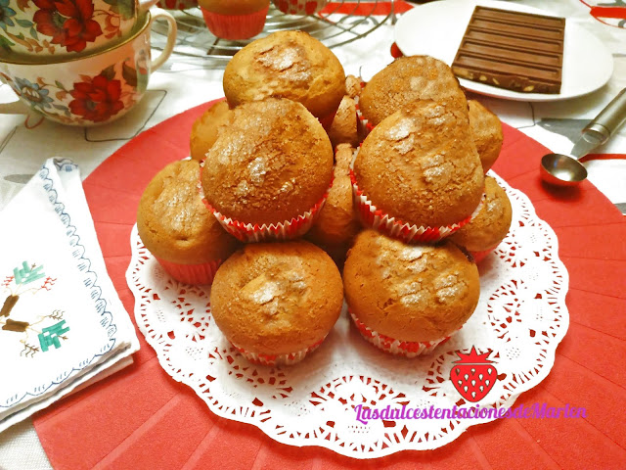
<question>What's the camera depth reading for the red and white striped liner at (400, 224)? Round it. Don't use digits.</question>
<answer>thirty-three centimetres</answer>
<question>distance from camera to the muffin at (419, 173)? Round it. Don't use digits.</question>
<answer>thirty-two centimetres</answer>
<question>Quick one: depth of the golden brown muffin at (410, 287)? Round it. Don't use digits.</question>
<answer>thirty-two centimetres</answer>
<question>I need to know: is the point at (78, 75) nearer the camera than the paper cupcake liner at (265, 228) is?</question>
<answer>no</answer>
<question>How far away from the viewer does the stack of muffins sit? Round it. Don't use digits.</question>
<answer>thirty-five centimetres</answer>
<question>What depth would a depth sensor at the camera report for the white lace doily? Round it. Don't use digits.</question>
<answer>thirty-four centimetres</answer>
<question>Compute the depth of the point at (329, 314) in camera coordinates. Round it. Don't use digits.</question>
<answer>thirty-two centimetres</answer>
